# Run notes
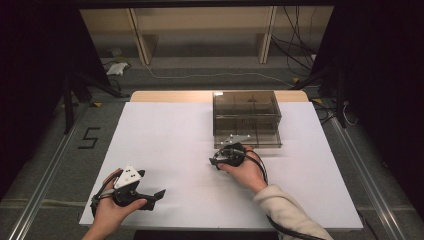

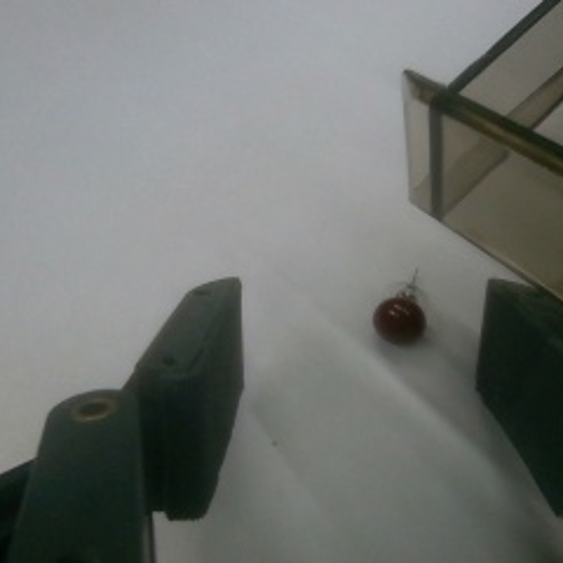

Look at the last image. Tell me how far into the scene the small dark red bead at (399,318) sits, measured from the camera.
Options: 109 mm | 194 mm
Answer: 109 mm
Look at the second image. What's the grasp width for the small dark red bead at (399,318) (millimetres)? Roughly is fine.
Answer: 11 mm
